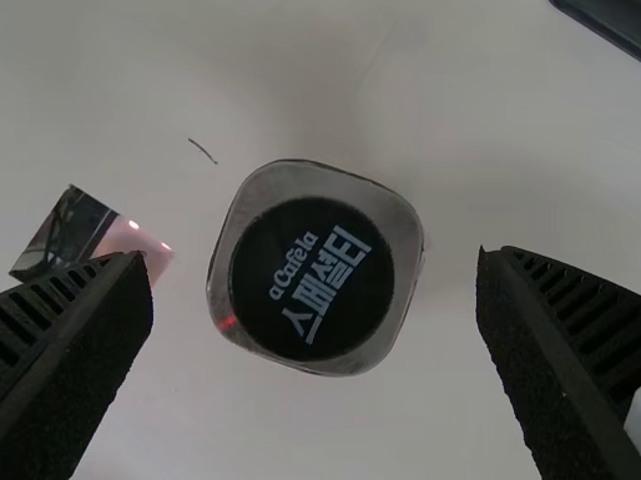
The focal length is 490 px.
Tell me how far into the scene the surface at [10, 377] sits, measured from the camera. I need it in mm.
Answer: 76 millimetres
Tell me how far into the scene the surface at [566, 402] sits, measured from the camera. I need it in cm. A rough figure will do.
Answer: 7 centimetres
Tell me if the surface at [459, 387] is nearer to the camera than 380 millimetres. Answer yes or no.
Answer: Yes
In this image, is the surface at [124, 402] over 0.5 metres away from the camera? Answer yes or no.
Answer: No
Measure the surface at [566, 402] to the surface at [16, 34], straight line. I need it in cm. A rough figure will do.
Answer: 33 centimetres
